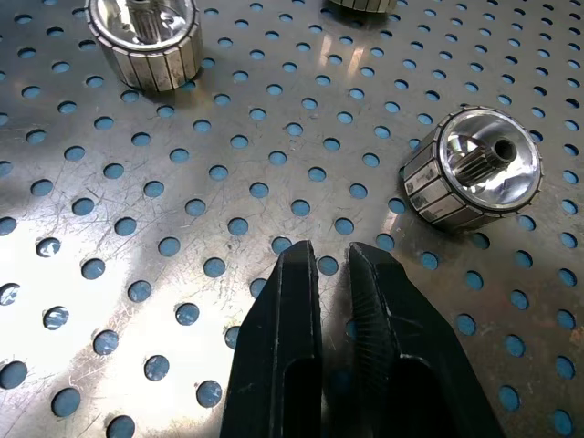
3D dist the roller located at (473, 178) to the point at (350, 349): 62 mm
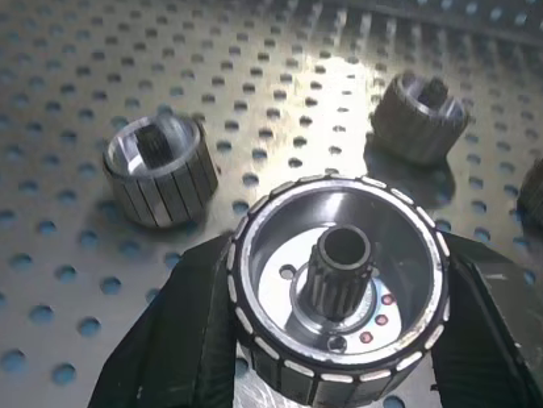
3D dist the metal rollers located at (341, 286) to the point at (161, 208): 108 mm
